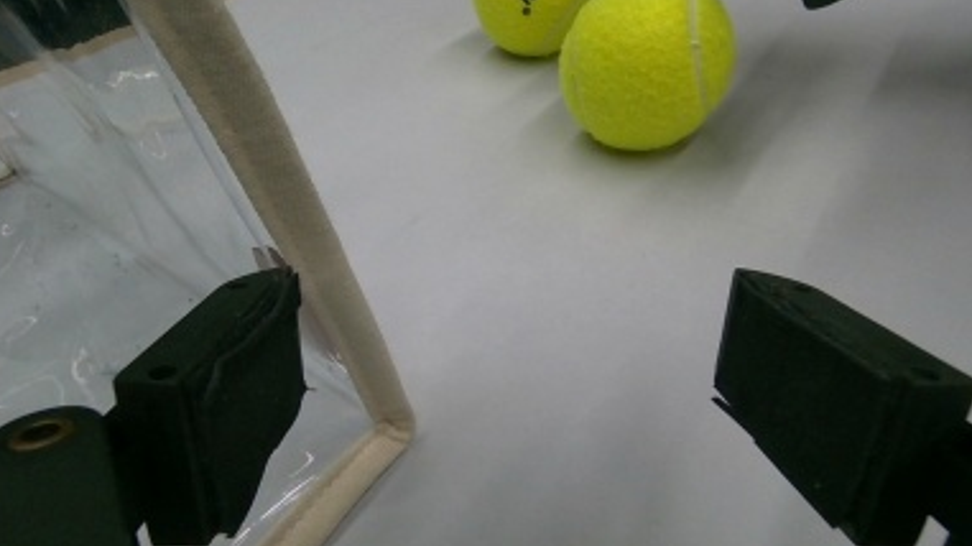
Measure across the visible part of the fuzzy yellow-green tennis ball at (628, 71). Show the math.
Actual size ≈ 6.4 cm
Opposite edges: (559, 71), (730, 71)
Apparent size = 730 - 559 = 171 px
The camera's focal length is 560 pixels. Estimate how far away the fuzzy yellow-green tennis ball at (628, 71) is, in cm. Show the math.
Distance = focal length × actual size / apparent size = 560 × 6.4 / 171 = 21.0 cm
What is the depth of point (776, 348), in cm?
8.3
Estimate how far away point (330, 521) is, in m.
0.13
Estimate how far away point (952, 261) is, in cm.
18.7
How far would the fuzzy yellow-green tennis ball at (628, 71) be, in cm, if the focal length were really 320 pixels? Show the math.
Distance = focal length × actual size / apparent size = 320 × 6.4 / 171 = 12.0 cm
